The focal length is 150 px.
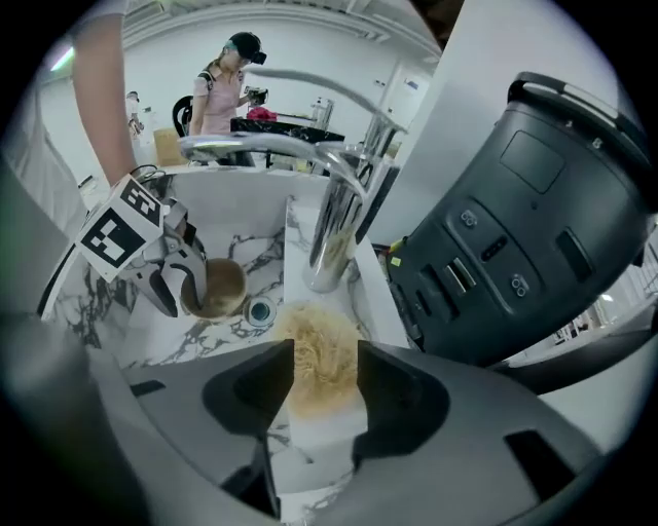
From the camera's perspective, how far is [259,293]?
289 millimetres

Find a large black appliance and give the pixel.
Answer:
(514, 227)

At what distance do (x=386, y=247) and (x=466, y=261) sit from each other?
51.3cm

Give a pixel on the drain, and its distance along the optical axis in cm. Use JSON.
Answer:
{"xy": [258, 311], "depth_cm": 26.9}

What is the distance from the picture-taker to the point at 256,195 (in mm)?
281

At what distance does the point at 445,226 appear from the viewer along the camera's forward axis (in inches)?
16.52

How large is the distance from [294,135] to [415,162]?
50.6cm

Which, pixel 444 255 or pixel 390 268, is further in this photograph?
pixel 390 268

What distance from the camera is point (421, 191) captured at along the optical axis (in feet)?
1.896

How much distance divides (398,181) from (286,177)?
0.501 meters

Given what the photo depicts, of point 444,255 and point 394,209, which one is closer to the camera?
point 444,255

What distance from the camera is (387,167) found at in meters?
0.093

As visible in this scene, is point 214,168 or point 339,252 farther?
point 214,168

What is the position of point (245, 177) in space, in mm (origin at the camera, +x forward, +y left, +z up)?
(247, 147, 164)

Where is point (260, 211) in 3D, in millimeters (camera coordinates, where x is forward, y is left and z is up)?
(310, 137, 116)

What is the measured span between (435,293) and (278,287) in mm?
490

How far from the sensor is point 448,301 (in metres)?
0.403

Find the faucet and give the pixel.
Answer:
[329,231]

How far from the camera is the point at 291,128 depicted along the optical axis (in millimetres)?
517

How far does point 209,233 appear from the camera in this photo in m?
0.315
